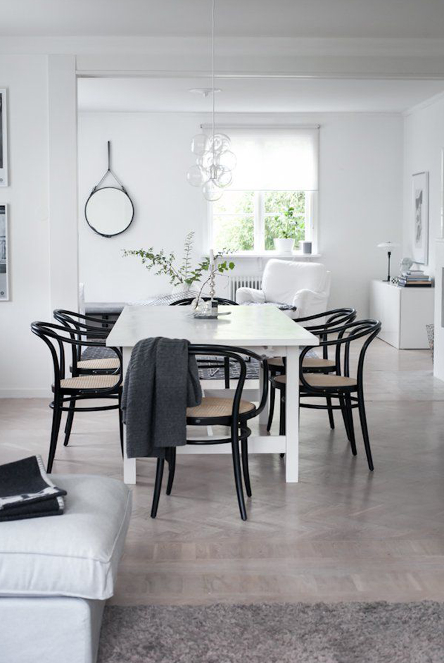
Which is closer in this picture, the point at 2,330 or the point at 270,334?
the point at 270,334

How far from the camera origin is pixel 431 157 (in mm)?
9608

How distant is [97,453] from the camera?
195 inches

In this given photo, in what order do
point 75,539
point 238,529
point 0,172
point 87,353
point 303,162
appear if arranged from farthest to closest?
point 303,162 > point 87,353 > point 0,172 > point 238,529 > point 75,539

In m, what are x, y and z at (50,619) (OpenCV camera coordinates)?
(-0.47, 0.79, 2.33)

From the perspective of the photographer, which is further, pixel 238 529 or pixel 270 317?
pixel 270 317

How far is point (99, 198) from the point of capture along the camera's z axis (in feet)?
35.8

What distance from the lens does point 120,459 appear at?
15.8 feet

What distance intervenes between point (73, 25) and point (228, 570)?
14.6 ft

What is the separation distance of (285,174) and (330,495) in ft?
24.2

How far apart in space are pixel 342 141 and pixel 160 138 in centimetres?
233

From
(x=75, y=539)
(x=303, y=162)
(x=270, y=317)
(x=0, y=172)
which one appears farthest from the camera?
(x=303, y=162)

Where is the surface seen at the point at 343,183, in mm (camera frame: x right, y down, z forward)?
(1563, -1901, 11043)

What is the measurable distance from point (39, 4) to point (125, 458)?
10.4ft

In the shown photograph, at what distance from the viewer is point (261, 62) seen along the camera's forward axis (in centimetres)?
663

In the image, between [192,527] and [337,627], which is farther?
[192,527]

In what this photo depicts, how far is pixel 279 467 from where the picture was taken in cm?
467

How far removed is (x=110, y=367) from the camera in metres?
5.13

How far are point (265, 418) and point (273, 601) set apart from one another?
8.73 ft

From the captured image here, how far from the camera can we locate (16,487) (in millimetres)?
2608

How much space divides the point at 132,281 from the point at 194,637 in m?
8.72

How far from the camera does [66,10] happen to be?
5.78 meters

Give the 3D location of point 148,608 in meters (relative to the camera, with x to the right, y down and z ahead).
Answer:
(-0.24, 0.91, 2.81)
